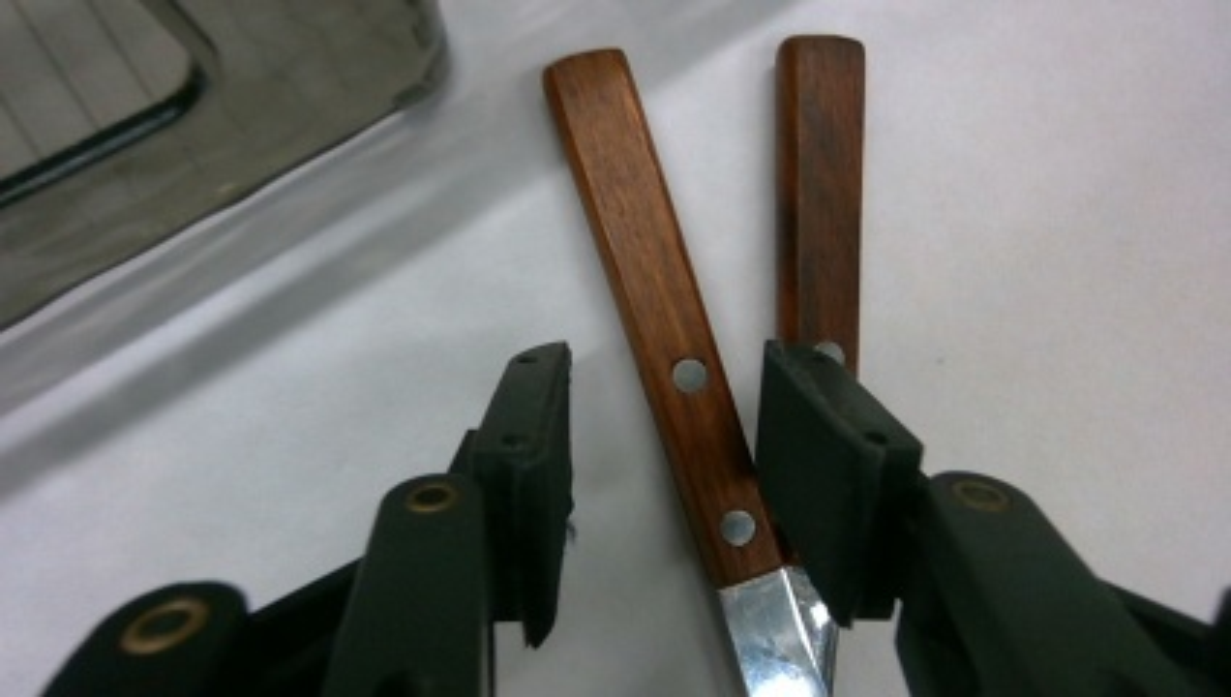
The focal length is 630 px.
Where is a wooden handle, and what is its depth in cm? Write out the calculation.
Location: (587, 79)
Opposite edges: (580, 56), (744, 580)
Span in pixels = sqrt((744 - 580)^2 + (580 - 56)^2) = 549 px
Physical span: about 9.7 cm
Depth = focal length * physical span / span in pixels = 630 * 9.7 / 549 = 11.1 cm
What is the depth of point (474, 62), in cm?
12.0
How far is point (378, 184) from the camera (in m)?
0.117
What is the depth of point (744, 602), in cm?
11.0
